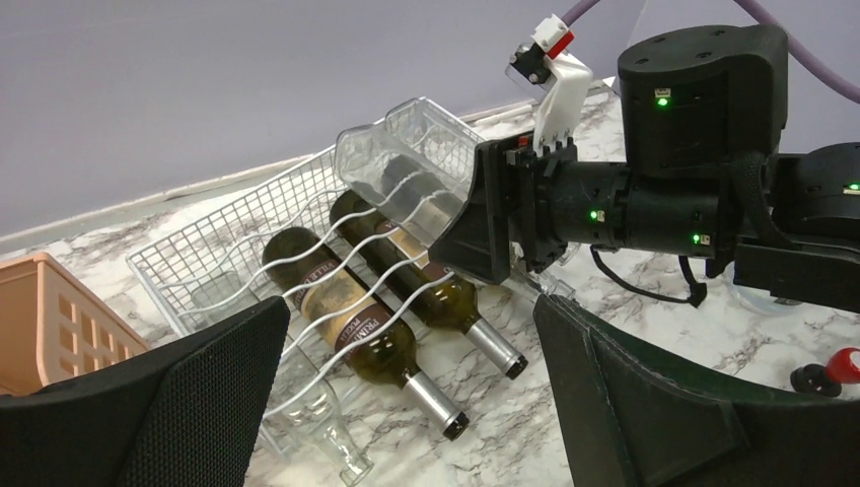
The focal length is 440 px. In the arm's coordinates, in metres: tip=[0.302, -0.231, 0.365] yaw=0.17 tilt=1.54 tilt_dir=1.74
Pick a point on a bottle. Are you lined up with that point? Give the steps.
Bottle: pixel (380, 360)
Going straight down, the gripper lands: below the picture
Gap right in the picture: about -0.021 m
Gap up in the picture: about 0.106 m
Picture right, in the arm's axes = (cos(yaw), sin(yaw)) = (cos(0.17), sin(0.17)) = (0.986, 0.169)
Picture up, in the arm's axes = (-sin(yaw), cos(yaw)) = (-0.169, 0.986)
Move = gap right * picture right + gap up * picture up = -0.021 * (0.986, 0.169) + 0.106 * (-0.169, 0.986) = (-0.039, 0.101) m
Target = tip + move = (0.302, -0.231) + (-0.039, 0.101) = (0.263, -0.130) m
Length of the move = sqrt((-0.039)^2 + 0.101^2) = 0.108 m
Lined up (within 0.02 m)? 0.108 >= 0.02, so no
